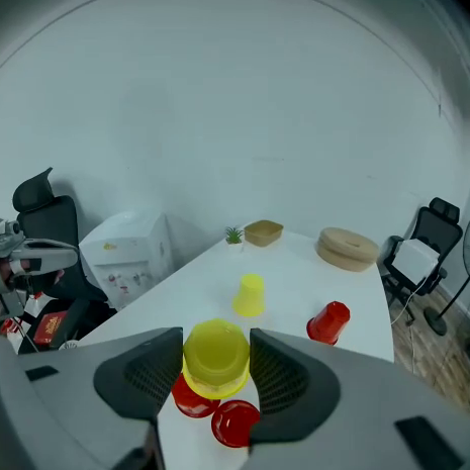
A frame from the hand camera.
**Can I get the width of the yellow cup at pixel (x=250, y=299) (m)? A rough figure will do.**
0.06 m

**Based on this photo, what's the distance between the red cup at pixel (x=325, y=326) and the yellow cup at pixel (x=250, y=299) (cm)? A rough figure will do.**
16 cm

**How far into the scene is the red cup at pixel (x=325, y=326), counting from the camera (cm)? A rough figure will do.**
23 cm

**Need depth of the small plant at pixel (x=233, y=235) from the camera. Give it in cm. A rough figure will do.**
51 cm

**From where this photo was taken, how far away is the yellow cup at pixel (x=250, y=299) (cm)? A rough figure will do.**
30 cm

